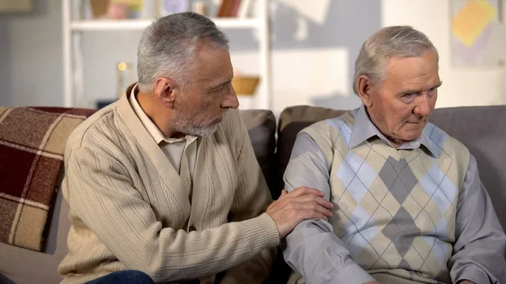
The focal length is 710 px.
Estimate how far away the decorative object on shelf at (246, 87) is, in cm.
373.8
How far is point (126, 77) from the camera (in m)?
4.047
